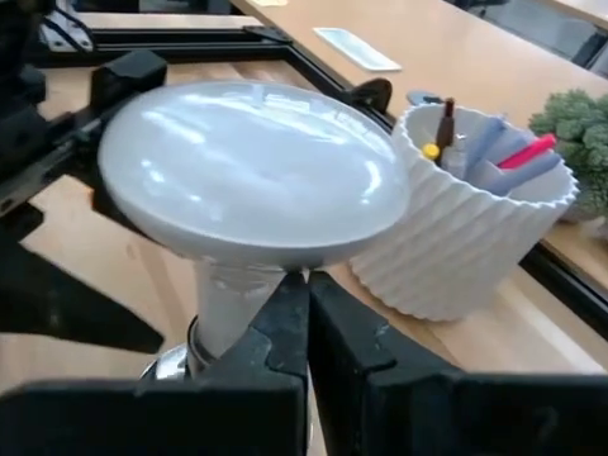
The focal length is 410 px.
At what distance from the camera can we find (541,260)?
38.7cm

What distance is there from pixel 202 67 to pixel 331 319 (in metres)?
0.550

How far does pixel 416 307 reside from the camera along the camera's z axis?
0.983 feet

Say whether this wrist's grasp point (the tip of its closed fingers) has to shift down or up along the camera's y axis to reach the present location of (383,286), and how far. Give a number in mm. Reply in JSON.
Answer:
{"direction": "down", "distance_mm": 25}

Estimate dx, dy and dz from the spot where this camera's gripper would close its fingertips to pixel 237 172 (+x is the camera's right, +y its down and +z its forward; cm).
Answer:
(-2.0, -3.4, 0.8)

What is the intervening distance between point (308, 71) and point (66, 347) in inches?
19.47

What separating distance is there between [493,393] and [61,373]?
9.96 inches

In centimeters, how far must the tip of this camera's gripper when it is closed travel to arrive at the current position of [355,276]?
22.7

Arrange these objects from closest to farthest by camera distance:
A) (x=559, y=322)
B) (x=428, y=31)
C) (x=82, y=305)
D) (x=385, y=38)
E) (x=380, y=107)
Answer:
1. (x=82, y=305)
2. (x=559, y=322)
3. (x=380, y=107)
4. (x=385, y=38)
5. (x=428, y=31)

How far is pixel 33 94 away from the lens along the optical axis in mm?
147

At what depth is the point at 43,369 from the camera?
22.1cm

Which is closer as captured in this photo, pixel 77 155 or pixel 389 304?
pixel 77 155

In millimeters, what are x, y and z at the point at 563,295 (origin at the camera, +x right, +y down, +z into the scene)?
(226, 59, 376)

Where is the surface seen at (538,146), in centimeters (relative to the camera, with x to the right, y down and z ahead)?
(16.1, -5.7, 29.4)

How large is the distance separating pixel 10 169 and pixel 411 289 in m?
0.246

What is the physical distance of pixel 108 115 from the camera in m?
0.176

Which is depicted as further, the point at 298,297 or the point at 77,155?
the point at 77,155

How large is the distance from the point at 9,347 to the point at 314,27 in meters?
0.773

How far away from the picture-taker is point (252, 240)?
105 mm

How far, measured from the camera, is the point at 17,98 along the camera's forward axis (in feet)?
0.463

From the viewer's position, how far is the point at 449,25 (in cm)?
105.4

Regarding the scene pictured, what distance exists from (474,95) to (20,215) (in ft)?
2.393

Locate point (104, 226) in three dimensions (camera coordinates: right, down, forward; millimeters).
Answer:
(-158, -2, 308)

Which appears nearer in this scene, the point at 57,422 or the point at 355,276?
the point at 57,422

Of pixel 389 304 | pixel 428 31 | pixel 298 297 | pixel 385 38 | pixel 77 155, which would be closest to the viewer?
pixel 298 297

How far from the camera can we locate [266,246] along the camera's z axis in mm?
105

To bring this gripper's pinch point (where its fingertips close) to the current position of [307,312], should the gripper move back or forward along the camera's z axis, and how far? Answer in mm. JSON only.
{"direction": "back", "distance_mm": 30}
